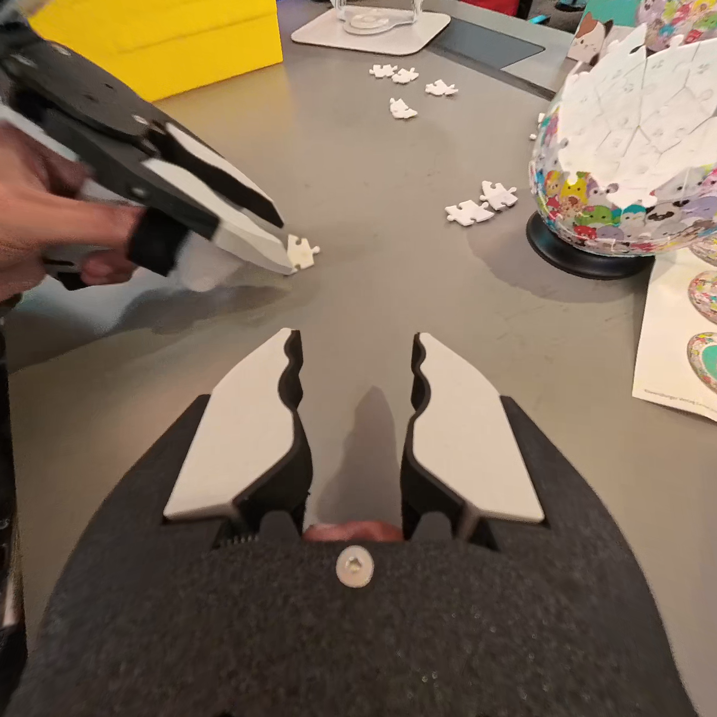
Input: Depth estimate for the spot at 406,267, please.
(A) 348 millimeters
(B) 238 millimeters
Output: B
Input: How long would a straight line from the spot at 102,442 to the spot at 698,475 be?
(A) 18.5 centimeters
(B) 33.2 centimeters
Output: B
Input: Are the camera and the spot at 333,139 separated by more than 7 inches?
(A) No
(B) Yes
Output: B
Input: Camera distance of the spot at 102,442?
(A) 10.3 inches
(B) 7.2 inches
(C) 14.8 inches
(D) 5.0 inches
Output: B
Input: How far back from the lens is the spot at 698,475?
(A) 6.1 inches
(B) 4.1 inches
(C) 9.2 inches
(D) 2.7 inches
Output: A
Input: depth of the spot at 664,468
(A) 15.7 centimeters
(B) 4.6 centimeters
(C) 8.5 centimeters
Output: A
